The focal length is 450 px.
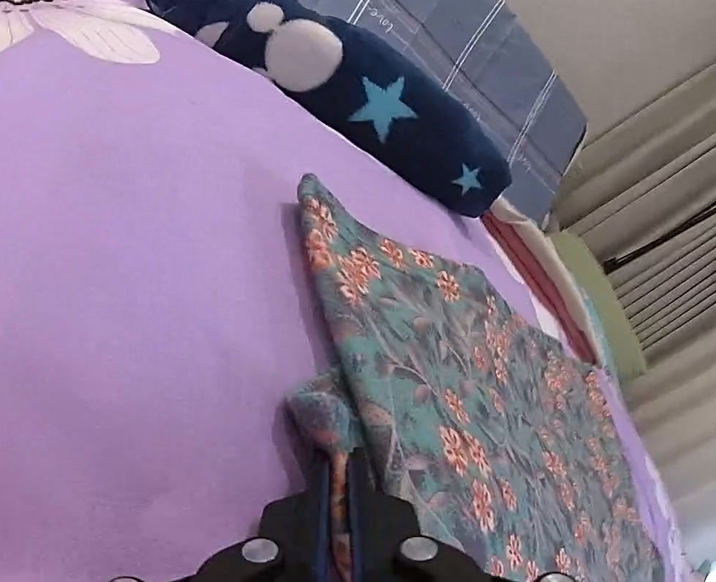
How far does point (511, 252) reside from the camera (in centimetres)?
59.5

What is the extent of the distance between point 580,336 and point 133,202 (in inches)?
21.49

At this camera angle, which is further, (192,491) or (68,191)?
(68,191)

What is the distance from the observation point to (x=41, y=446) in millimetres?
69

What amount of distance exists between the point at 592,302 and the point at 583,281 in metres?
0.09

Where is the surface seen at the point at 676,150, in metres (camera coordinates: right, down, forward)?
(1.196, -0.576, 1.318)

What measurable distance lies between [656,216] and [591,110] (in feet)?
1.56

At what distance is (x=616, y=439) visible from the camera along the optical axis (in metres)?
0.39

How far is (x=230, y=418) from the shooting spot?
0.356 ft

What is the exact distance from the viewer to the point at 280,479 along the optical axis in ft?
0.35

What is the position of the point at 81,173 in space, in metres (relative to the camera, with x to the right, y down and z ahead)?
(-0.085, -0.040, 0.118)

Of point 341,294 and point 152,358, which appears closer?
point 152,358

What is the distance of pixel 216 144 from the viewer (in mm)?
181

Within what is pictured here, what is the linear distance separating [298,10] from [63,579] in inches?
15.17

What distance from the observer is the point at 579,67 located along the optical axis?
129.7 cm

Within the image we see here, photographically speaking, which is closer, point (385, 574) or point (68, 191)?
point (385, 574)

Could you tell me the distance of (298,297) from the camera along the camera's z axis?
161 millimetres

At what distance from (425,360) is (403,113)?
0.24 meters

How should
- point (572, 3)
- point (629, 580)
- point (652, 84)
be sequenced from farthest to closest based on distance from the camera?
1. point (652, 84)
2. point (572, 3)
3. point (629, 580)

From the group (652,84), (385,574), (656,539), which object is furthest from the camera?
(652,84)

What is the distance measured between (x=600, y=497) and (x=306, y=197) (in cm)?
32.5

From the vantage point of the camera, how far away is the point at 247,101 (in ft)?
0.78

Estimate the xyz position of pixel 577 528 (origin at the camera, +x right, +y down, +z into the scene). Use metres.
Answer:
(0.143, 0.145, 0.230)
